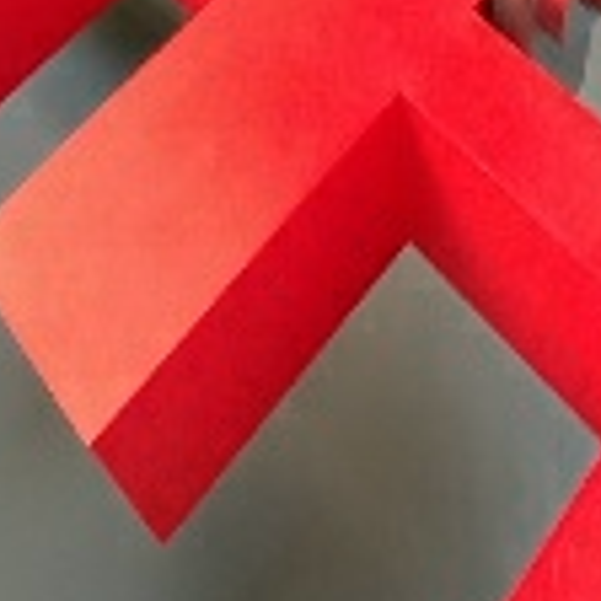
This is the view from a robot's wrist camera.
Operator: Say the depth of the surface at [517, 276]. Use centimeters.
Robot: Somewhere near 12.4 centimeters.
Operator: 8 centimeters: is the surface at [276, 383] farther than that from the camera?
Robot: yes
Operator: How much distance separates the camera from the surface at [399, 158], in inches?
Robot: About 5.2 inches from the camera.
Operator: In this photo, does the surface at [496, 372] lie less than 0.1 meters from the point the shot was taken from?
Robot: no
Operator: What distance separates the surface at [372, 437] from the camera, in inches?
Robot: 8.6 inches or so.
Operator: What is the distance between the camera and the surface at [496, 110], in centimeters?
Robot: Approximately 12.1 centimeters.
